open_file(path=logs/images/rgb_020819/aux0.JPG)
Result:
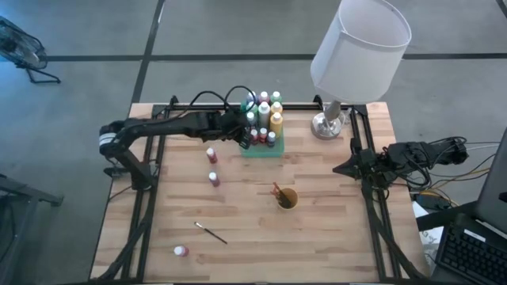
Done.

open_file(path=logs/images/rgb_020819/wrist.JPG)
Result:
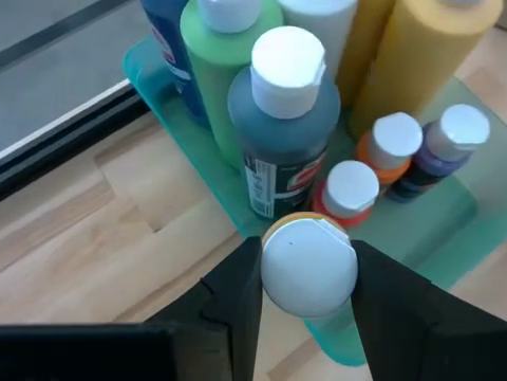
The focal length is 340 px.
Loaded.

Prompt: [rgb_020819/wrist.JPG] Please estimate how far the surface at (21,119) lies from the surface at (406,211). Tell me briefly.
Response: It comes to 1.432 meters.

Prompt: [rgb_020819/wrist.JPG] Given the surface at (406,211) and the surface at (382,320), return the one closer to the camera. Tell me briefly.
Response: The surface at (382,320) is closer to the camera.

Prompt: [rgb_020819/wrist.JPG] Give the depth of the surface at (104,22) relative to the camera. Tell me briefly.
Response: I'd say 1.417 meters.

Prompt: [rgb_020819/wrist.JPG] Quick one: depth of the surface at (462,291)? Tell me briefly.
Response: 0.248 meters, roughly.

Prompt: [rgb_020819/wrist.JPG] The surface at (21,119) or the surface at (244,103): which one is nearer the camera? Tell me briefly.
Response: The surface at (244,103).

